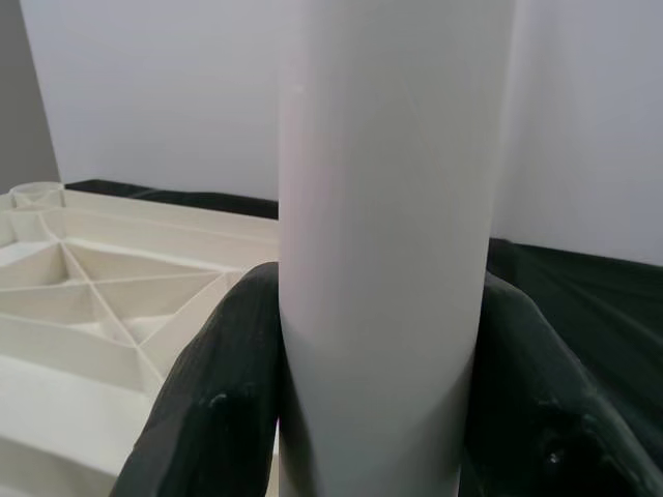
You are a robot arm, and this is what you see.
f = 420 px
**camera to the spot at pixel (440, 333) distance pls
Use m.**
Looking through the camera, the spot at pixel (440, 333) is about 0.062 meters away.

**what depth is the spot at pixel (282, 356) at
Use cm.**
Looking through the camera, the spot at pixel (282, 356) is about 6.9 centimeters away.

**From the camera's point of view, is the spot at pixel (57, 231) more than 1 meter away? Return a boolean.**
False

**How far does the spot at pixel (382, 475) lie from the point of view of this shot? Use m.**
The estimated depth of the spot at pixel (382, 475) from the camera is 0.067 meters.

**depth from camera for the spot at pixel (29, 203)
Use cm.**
From the lens, the spot at pixel (29, 203) is about 45.2 centimeters away.

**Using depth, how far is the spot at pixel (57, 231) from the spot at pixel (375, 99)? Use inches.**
The real-world distance between the spot at pixel (57, 231) and the spot at pixel (375, 99) is approximately 18.1 inches.

